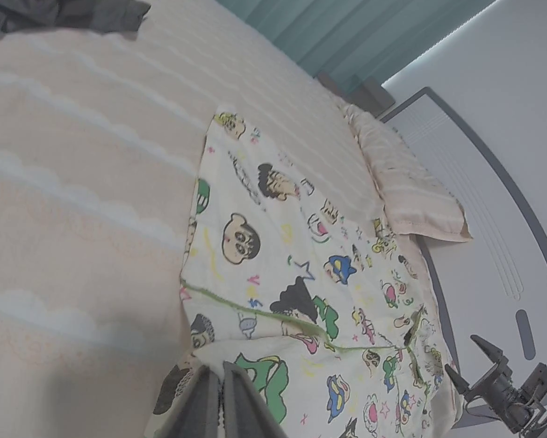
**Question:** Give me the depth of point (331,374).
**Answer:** 187 mm or so.

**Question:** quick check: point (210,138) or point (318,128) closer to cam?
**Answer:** Should be point (210,138).

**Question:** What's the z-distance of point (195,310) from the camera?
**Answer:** Somewhere near 138 mm.

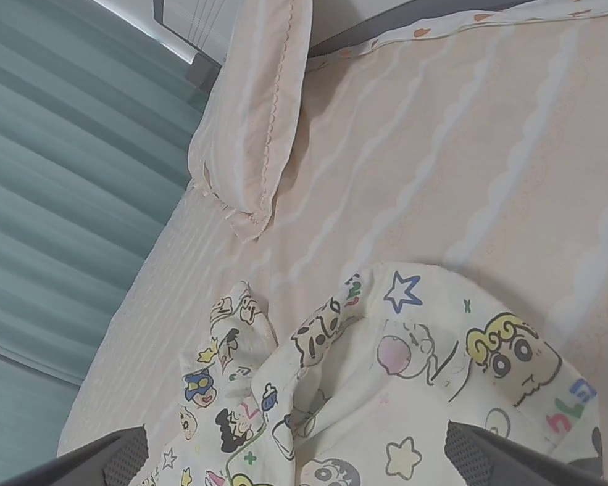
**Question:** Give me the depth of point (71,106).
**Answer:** 1193 mm or so.

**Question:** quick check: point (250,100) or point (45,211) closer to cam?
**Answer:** Should be point (250,100).

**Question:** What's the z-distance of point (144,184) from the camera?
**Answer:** Somewhere near 1431 mm.

